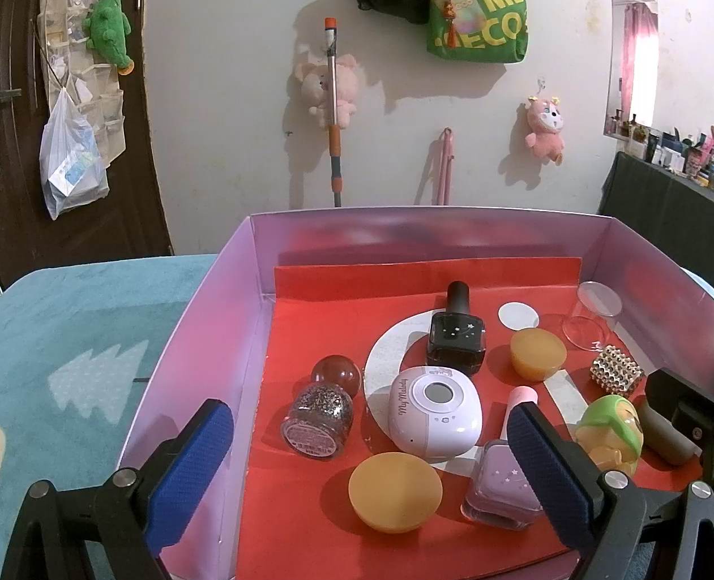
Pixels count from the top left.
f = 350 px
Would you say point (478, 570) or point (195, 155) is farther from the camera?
As for point (478, 570) and point (195, 155), the farther away is point (195, 155).

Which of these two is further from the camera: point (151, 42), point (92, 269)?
Seen from the camera, of point (151, 42) and point (92, 269) the further one is point (151, 42).

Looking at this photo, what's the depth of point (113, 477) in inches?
From the viewpoint of this photo, point (113, 477) is 2.4 inches away.

